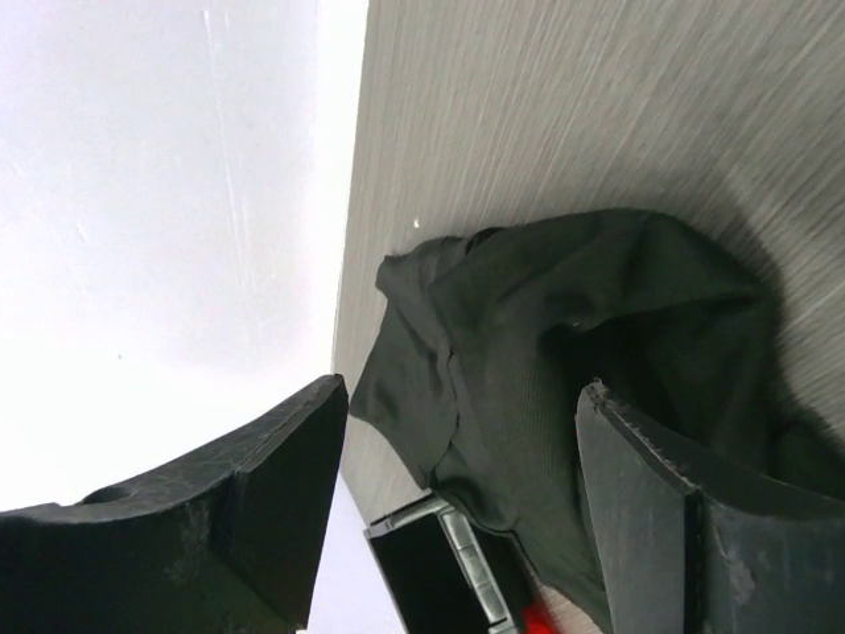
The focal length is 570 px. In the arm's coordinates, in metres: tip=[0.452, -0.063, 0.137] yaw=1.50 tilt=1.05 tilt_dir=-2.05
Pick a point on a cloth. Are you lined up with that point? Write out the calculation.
Cloth: at (552, 304)
Where the gripper would land, going straight down: (702, 301)
Error right in the image ≈ -0.026 m
Error up in the image ≈ 0.000 m
Image right, in the arm's axes = (cos(yaw), sin(yaw)) = (cos(1.50), sin(1.50)) = (0.071, 0.997)
Image up, in the arm's axes = (-sin(yaw), cos(yaw)) = (-0.997, 0.071)
Move = error right × image right + error up × image up = -0.026 × (0.071, 0.997) + 0.000 × (-0.997, 0.071) = (-0.002, -0.026) m
Target = tip + move = (0.452, -0.063) + (-0.002, -0.026) = (0.450, -0.089) m
Length of the move = √((-0.002)² + (-0.026)²) = 0.026 m
Lined up (within 0.02 m)? 0.026 ≥ 0.02, so no
